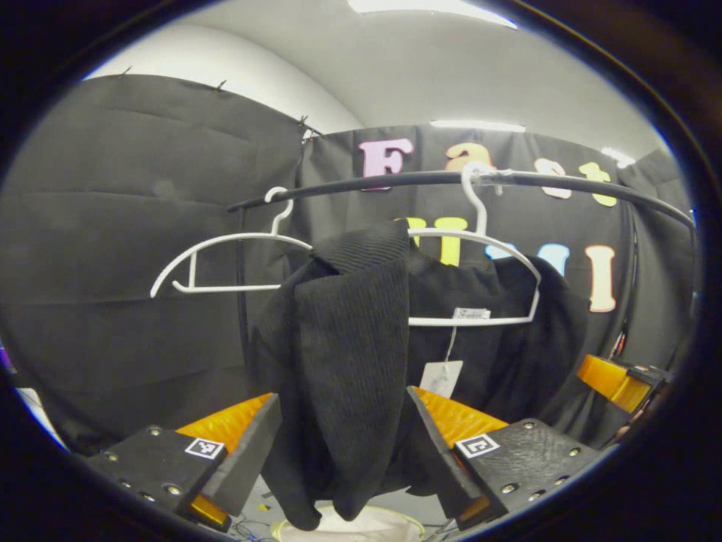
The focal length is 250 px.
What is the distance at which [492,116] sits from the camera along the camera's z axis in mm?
1903

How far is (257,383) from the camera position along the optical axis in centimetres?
17.1

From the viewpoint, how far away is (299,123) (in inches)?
47.24

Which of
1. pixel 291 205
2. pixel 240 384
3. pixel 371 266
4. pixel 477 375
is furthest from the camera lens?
pixel 240 384

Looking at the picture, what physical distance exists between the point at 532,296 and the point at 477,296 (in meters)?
0.094

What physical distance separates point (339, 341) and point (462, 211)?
100.7 cm

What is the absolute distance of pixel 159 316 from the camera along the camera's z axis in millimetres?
607

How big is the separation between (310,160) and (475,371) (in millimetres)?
1338

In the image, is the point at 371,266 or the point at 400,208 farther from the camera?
the point at 400,208

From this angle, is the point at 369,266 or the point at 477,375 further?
the point at 477,375

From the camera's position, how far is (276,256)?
1.089 m

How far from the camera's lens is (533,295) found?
262mm

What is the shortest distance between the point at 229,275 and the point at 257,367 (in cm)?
83.7

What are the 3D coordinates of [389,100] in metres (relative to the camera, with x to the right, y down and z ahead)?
(0.392, -2.221, 2.095)

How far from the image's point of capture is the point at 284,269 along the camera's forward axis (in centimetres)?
113.7

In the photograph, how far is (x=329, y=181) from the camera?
1.170 metres

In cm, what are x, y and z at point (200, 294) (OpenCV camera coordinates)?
(-60.9, 10.2, 76.6)

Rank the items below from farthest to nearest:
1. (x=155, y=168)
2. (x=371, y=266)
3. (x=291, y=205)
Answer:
(x=155, y=168) → (x=291, y=205) → (x=371, y=266)

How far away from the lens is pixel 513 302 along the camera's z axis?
0.272 meters

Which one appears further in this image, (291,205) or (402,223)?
(291,205)

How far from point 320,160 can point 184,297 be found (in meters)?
1.030

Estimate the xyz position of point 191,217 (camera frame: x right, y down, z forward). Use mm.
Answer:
(-625, -230, 713)

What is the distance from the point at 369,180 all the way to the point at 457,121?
3.059 metres
